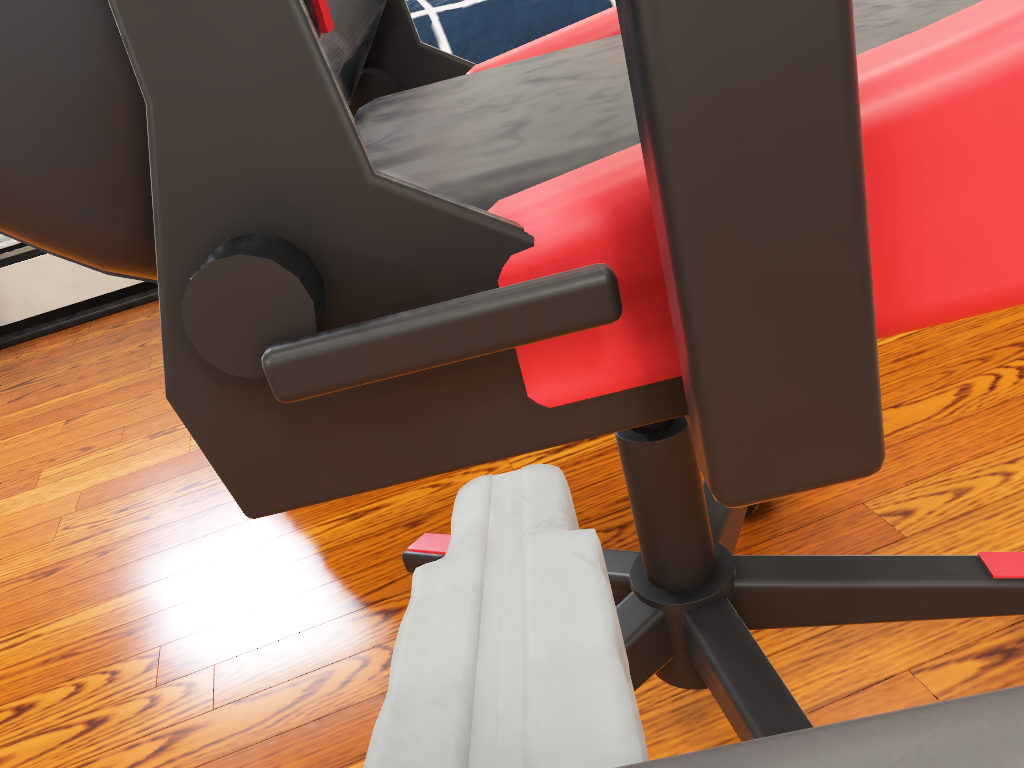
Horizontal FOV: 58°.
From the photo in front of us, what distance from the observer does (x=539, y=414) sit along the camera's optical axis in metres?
0.350

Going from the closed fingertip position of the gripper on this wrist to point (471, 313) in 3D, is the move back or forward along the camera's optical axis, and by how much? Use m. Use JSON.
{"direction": "forward", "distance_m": 0.111}

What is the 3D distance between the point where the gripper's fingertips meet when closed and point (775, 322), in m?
0.133

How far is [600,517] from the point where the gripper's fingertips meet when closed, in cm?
90.4

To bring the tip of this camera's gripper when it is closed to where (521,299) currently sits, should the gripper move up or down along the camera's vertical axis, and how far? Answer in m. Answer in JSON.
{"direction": "up", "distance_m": 0.055}

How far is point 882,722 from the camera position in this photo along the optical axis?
69 mm

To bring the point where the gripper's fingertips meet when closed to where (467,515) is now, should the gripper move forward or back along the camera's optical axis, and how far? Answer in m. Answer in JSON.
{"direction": "back", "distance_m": 0.022}

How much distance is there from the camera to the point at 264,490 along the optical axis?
1.174ft

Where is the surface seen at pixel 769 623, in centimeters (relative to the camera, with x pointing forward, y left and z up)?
(69.2, -19.4, -18.1)

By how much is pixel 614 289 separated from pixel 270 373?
4.53 inches

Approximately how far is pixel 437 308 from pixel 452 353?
0.015 m

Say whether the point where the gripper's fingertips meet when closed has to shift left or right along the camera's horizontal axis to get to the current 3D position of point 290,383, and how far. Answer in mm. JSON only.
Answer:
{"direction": "left", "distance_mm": 75}

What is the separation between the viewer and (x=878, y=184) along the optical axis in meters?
0.317

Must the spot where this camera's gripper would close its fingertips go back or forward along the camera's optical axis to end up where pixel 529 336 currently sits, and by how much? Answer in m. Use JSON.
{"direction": "forward", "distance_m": 0.115}

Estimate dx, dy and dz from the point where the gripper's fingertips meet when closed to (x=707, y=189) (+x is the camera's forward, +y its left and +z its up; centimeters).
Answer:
(7.7, -5.4, 8.4)

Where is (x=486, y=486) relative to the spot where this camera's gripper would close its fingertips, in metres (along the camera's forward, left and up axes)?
(-0.011, 0.007, 0.009)

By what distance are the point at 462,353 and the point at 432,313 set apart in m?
0.016

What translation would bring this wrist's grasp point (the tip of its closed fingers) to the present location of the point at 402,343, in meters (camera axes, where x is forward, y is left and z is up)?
(0.114, 0.037, 0.041)

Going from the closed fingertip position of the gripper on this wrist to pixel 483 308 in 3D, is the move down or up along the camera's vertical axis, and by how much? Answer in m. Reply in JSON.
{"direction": "up", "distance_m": 0.053}

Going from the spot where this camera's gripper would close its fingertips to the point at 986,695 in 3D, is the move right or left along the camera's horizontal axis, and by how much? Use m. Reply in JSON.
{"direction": "right", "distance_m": 0.034}
